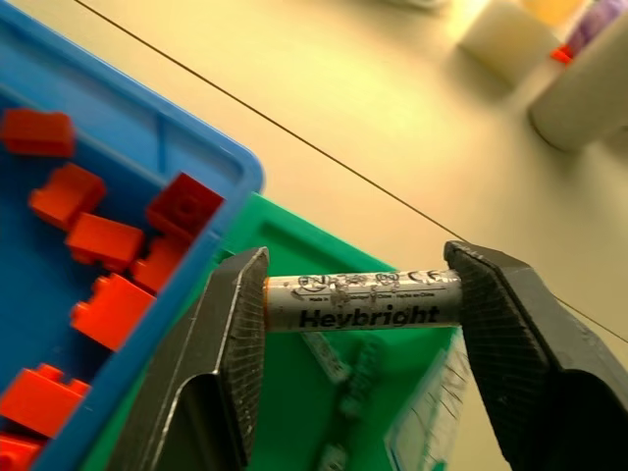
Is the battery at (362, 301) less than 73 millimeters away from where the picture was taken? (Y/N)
N
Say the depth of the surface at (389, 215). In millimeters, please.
About 282 millimeters.
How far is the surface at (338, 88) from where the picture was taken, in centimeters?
It's 31.6 centimeters away.
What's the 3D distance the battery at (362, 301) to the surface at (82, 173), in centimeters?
About 17.7 centimeters.
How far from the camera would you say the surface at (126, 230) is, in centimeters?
I'd estimate 19.4 centimeters.
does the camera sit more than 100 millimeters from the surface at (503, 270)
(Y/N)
N
